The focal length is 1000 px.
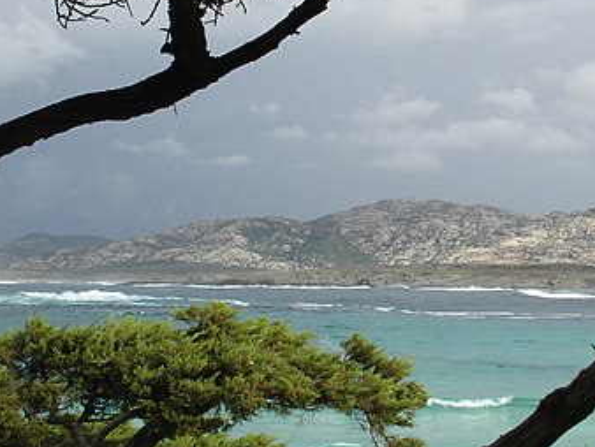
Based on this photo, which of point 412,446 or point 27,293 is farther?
point 27,293

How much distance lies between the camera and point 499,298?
56.5 metres

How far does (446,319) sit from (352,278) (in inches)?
1386

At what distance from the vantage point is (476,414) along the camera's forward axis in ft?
56.5

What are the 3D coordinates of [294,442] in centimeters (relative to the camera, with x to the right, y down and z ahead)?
(-3, 308, 1428)

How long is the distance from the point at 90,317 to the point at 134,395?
3091cm

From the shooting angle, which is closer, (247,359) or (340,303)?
(247,359)

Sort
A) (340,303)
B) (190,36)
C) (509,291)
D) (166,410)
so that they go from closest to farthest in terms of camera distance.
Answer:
1. (190,36)
2. (166,410)
3. (340,303)
4. (509,291)

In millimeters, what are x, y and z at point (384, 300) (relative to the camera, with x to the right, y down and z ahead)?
(4665, 4079, 53481)

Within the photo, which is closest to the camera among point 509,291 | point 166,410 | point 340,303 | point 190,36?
point 190,36

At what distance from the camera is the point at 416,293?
6325cm

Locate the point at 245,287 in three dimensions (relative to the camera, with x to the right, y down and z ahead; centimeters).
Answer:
(-352, 438, 6913)

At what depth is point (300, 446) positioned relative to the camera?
14.0 metres

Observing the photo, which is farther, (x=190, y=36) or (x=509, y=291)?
(x=509, y=291)

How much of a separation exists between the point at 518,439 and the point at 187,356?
138 inches

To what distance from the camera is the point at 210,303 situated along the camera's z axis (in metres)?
6.24

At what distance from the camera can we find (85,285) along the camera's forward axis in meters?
68.8

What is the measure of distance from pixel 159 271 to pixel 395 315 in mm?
41009

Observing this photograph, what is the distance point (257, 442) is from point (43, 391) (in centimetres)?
138

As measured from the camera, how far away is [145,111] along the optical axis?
2509mm

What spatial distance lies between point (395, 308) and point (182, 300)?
10.5 m

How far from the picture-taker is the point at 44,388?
6.06 meters

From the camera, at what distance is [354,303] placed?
49296 millimetres
